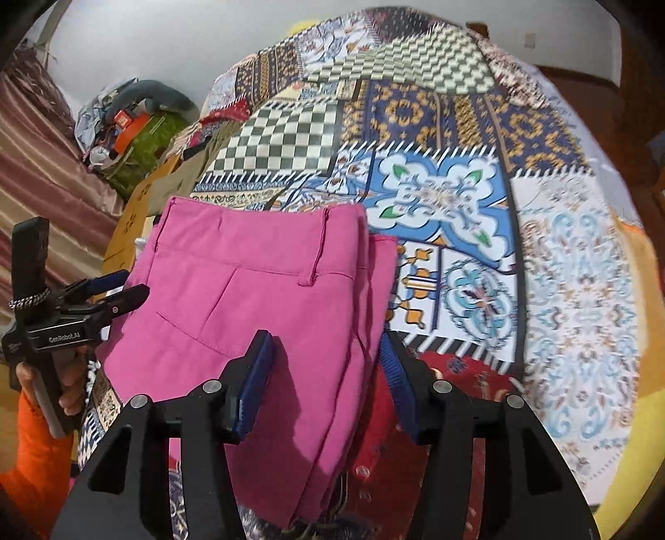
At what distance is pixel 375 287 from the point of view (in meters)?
0.136

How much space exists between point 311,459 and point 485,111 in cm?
35.4

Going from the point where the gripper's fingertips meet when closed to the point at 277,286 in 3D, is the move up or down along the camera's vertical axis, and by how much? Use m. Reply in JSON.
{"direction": "up", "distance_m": 0.030}

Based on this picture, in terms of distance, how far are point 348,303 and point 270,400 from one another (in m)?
0.058

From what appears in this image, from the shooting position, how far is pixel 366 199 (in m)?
0.217

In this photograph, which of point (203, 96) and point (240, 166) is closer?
point (240, 166)

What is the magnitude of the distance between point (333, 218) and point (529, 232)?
148 millimetres

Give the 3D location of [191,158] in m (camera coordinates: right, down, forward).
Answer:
(-0.301, -0.264, 0.483)

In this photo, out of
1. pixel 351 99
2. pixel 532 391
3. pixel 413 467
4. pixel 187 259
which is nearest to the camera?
pixel 413 467

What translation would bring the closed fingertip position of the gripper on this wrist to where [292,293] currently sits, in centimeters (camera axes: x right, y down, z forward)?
(-1.8, -2.7, 0.4)

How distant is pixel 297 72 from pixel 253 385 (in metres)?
0.642

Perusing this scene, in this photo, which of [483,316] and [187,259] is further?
[187,259]

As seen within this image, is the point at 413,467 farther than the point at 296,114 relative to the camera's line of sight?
No

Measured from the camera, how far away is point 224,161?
0.279 m

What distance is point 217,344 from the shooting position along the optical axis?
13.3 cm

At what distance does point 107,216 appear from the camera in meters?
1.264

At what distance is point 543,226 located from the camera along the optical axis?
5.53 inches

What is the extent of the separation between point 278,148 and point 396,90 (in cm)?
16.3

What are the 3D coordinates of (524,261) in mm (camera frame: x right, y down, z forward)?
(143, -10, 143)

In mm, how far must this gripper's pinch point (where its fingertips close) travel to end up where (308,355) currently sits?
18

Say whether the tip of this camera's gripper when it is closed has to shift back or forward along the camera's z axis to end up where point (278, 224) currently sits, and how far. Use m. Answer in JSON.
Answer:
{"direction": "forward", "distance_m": 0.031}

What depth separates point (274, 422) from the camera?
0.098 meters

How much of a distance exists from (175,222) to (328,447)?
197 millimetres

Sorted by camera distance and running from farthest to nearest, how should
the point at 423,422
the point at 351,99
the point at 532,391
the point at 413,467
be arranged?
1. the point at 351,99
2. the point at 532,391
3. the point at 413,467
4. the point at 423,422

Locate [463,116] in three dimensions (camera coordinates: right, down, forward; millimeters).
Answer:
(162, -187, 227)

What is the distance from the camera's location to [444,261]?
15.2cm

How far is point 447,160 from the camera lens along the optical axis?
0.220 metres
